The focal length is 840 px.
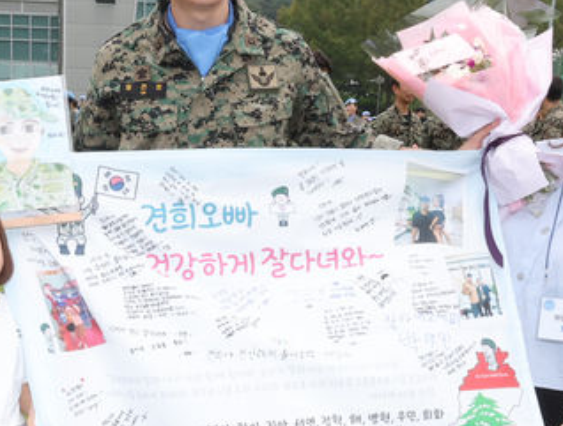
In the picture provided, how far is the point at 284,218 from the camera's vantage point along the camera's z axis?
8.77ft

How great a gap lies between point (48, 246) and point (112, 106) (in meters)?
0.62

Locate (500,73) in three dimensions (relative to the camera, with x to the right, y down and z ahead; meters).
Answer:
(0.64, -0.41, 2.70)

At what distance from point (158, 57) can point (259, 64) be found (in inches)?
13.4

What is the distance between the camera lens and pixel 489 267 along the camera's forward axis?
110 inches

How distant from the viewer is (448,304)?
2736 mm

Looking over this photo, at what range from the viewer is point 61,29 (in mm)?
41404

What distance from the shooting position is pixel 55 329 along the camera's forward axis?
97.5 inches

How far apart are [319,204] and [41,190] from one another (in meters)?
0.86

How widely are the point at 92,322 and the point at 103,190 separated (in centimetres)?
41

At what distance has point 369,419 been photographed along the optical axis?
2.64 m

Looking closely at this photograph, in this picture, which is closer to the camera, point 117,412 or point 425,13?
point 117,412

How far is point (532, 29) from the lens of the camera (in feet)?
9.64

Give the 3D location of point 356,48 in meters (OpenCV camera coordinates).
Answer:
(4.12, -9.40, 50.99)

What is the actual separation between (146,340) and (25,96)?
820 mm

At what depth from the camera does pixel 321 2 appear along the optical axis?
173ft

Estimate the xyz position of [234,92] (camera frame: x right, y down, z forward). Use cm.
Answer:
(-16, -40, 288)

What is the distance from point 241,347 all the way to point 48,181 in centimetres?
78

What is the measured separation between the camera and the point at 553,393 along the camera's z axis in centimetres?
279
